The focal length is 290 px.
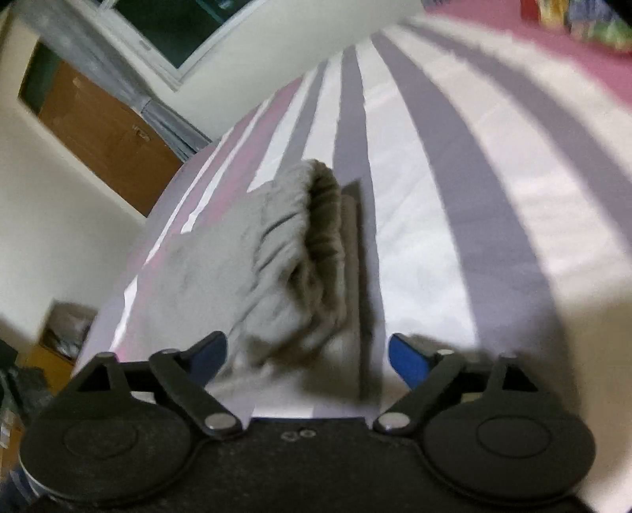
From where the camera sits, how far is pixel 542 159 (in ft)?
0.551

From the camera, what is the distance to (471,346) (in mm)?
147

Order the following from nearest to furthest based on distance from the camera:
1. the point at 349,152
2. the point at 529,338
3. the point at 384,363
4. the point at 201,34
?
the point at 529,338, the point at 384,363, the point at 349,152, the point at 201,34

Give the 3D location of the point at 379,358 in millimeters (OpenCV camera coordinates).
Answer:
(44, 57, 179)

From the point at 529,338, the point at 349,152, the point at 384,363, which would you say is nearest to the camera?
the point at 529,338

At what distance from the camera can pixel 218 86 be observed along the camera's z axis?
1.527 meters

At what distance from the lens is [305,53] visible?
1352 millimetres

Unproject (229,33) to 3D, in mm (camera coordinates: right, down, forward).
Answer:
(-481, -1395, 1257)

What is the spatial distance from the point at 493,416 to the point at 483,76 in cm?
39.9

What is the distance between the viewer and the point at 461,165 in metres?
0.221

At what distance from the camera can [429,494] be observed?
0.116 feet

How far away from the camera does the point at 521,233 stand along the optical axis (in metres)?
0.158

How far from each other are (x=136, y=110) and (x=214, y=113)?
0.593m

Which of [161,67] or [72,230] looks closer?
[161,67]

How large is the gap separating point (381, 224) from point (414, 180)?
5.5 centimetres

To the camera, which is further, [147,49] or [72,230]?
[72,230]

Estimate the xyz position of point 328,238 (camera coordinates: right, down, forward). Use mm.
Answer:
(11, -22, 197)

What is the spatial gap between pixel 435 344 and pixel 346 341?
56 millimetres

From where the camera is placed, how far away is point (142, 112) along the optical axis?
59.33 inches

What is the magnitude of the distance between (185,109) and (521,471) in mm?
2152

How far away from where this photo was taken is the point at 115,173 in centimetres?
200.9

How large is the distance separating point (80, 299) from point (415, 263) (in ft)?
8.016

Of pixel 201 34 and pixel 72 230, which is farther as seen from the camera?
pixel 72 230
